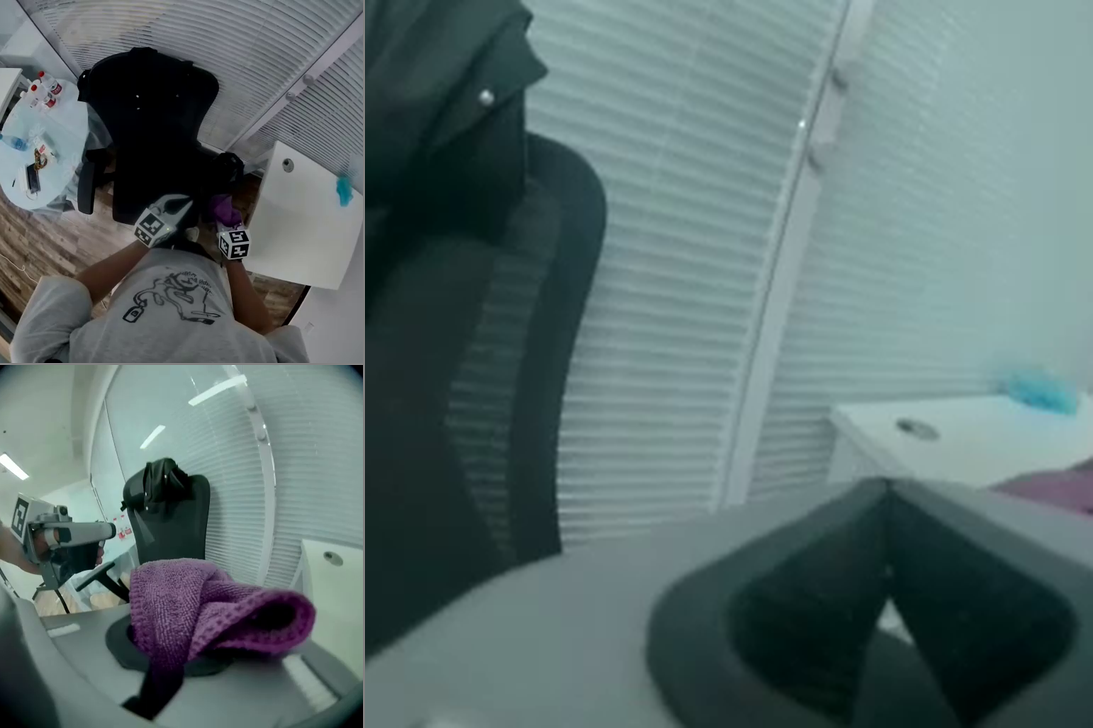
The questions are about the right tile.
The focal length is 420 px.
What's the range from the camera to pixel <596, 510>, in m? 0.591 metres
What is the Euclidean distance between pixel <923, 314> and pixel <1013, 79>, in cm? 46.8 centimetres
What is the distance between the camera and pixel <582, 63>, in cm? 38.6 centimetres
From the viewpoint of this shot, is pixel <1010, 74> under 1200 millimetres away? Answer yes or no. yes
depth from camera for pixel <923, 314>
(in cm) 63.8 centimetres
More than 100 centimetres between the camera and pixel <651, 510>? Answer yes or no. no
